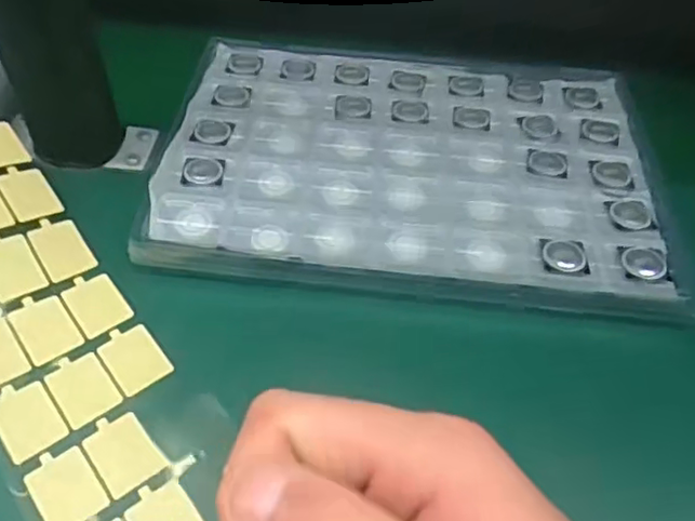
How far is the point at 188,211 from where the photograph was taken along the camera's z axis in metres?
0.39

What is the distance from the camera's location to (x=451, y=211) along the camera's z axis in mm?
413

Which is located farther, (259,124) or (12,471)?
(259,124)

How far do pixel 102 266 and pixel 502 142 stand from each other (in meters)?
0.27

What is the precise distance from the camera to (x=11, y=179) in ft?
1.27

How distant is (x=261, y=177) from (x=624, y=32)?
949mm

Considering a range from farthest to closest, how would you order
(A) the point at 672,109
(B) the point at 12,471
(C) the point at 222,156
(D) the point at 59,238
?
(A) the point at 672,109 → (C) the point at 222,156 → (D) the point at 59,238 → (B) the point at 12,471

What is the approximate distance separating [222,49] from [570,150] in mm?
267

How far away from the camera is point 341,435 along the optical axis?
14.3 cm

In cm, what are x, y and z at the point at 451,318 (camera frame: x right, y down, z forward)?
(5.9, 3.3, 38.5)

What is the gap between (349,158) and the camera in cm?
43.8

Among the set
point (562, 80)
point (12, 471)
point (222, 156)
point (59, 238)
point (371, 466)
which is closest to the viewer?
point (371, 466)

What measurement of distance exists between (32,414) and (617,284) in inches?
12.37

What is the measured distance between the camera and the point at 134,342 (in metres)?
0.35

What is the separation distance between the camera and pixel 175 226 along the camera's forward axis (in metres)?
0.39

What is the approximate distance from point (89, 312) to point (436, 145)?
24.5 centimetres

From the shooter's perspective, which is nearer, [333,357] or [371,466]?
[371,466]

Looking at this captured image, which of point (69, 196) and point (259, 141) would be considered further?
point (259, 141)

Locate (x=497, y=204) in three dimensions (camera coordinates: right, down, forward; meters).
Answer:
(0.093, -0.034, 0.420)

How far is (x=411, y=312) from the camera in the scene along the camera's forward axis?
1.248ft

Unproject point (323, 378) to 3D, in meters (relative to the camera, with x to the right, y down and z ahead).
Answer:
(-0.014, 0.068, 0.388)

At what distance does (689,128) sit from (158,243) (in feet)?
3.32

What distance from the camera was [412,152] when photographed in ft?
1.47
